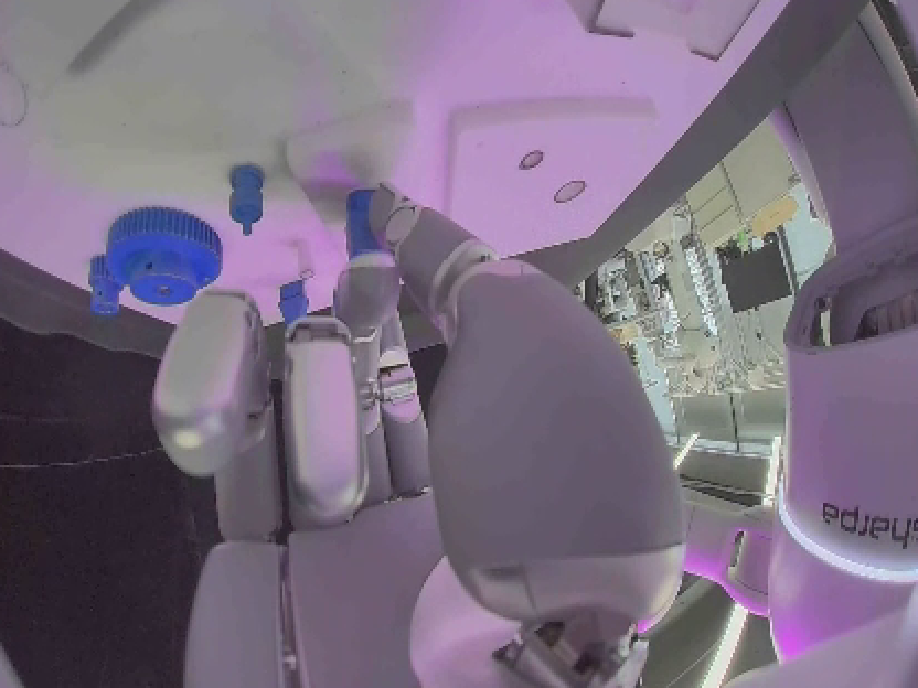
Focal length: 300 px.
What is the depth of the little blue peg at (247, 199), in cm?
10.3
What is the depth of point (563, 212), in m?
0.204
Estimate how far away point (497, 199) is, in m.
0.167
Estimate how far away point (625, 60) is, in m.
0.095
